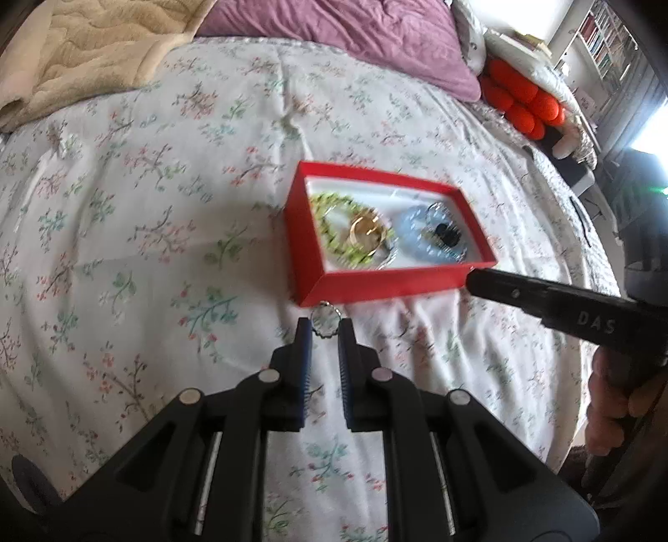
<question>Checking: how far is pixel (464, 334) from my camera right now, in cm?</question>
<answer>Roughly 21.7 cm.</answer>
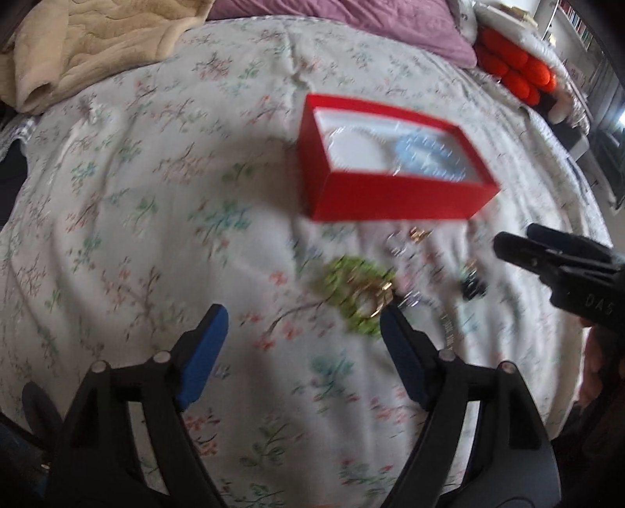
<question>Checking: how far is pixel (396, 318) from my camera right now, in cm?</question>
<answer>Roughly 9.2 cm.</answer>
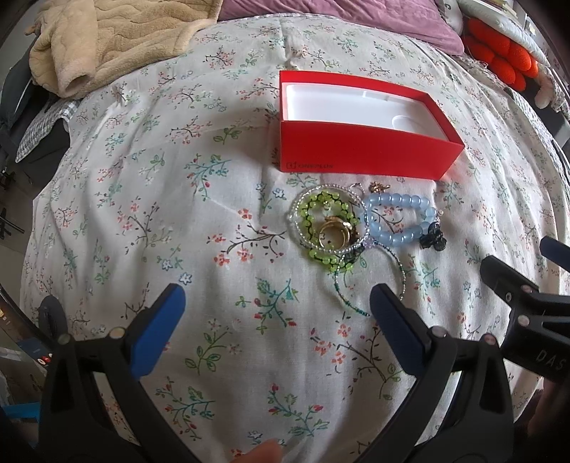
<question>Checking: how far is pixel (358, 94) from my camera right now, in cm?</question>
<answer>Roughly 19.1 cm.</answer>
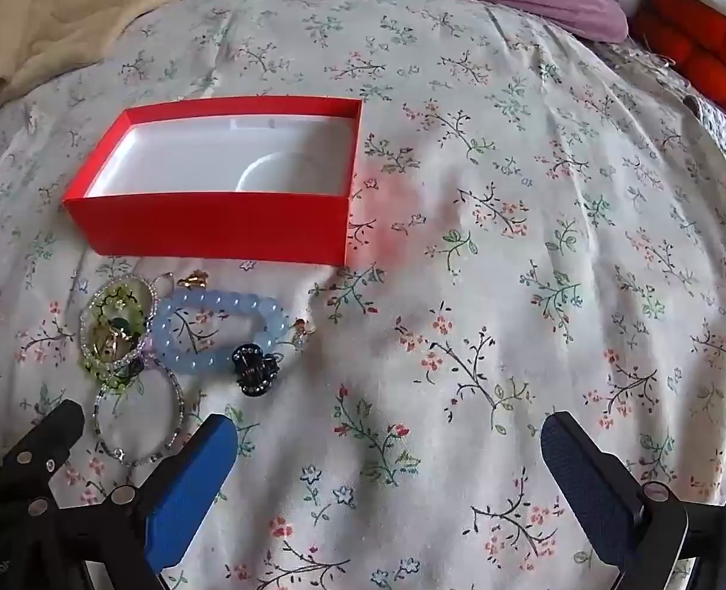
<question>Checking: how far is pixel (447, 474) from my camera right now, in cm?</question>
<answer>Roughly 15.5 cm.</answer>
